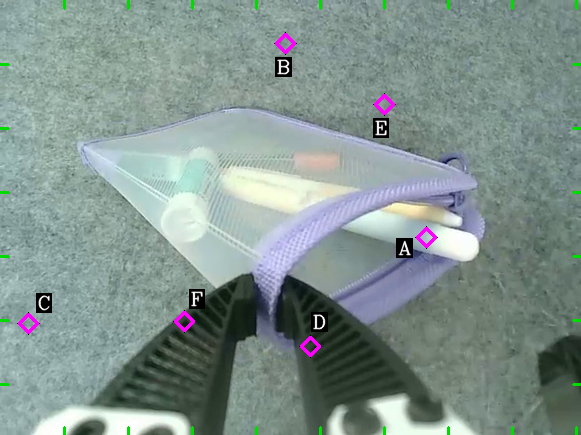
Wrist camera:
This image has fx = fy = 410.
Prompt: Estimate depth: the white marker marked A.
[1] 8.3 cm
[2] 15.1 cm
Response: 2

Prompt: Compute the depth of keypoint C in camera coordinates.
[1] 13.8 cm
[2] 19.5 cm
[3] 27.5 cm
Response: 3

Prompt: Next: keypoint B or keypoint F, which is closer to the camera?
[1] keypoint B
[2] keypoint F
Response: 2

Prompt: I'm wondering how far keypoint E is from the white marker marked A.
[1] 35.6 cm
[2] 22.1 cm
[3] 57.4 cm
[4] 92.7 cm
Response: 2

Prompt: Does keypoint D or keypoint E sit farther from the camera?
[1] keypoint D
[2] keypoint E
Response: 2

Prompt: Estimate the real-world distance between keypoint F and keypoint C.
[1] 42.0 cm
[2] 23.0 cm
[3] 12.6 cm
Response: 2

